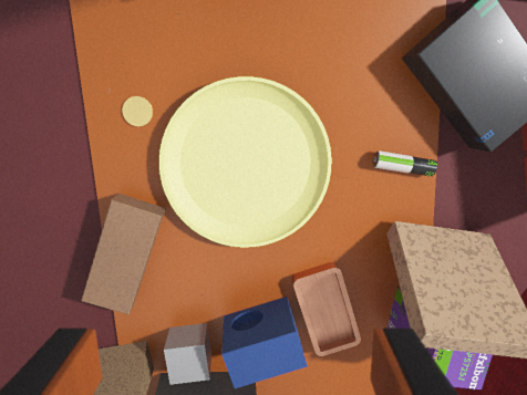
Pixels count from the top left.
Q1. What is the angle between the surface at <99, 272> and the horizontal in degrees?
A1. 0 degrees

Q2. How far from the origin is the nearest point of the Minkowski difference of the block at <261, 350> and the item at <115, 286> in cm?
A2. 7.9cm

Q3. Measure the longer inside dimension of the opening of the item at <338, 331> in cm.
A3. 7.2cm

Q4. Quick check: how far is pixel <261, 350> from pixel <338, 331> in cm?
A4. 9.4cm

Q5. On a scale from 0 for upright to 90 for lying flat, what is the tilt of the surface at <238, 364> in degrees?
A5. 90 degrees

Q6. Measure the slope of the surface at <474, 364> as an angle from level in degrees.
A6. 0 degrees

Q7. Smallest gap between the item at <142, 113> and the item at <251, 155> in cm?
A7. 1.8cm

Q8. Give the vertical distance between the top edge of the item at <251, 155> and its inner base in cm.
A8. 1.0cm

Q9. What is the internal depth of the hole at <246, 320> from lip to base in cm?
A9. 1.0cm

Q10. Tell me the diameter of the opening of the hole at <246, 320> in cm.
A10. 2.9cm

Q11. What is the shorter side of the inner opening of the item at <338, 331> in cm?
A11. 3.4cm

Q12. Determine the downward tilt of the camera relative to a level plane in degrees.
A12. 76 degrees

